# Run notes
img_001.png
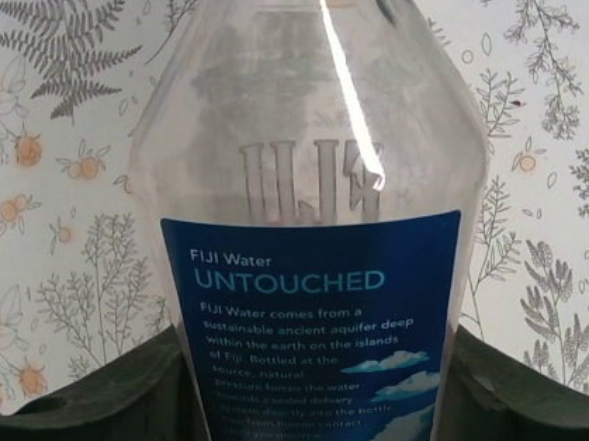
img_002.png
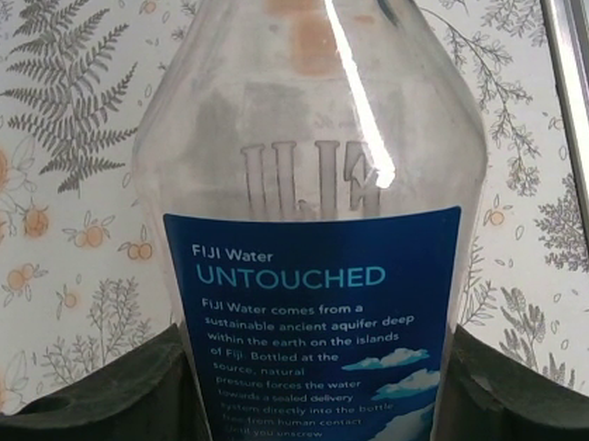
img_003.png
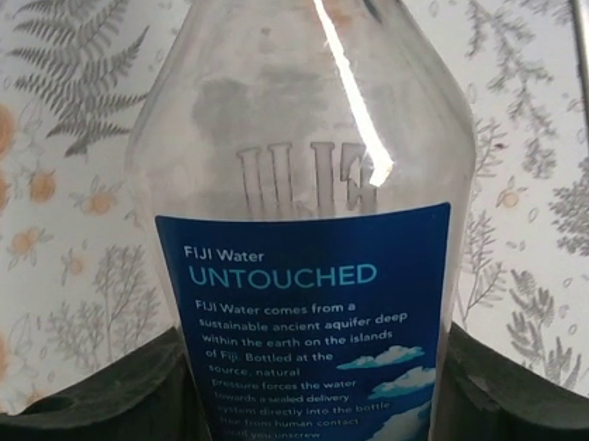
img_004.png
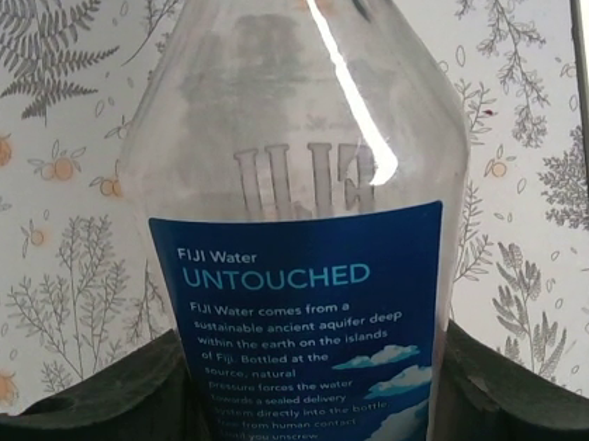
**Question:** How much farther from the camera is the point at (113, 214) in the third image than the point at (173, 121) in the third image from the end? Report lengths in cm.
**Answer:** 27.0 centimetres

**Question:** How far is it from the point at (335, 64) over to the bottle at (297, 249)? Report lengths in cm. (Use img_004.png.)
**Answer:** 2.5 centimetres

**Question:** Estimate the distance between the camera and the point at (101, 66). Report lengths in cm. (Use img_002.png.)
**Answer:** 37.3 centimetres

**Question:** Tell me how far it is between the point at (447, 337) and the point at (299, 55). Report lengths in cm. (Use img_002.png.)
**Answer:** 5.1 centimetres

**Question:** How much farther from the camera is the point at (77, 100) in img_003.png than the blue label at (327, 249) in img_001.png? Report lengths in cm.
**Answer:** 29.2 centimetres

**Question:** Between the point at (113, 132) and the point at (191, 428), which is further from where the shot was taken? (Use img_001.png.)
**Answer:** The point at (113, 132)

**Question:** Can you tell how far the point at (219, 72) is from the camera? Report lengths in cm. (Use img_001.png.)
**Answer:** 7.4 centimetres

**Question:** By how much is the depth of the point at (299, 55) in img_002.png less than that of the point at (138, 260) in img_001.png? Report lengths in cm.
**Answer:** 24.7 centimetres

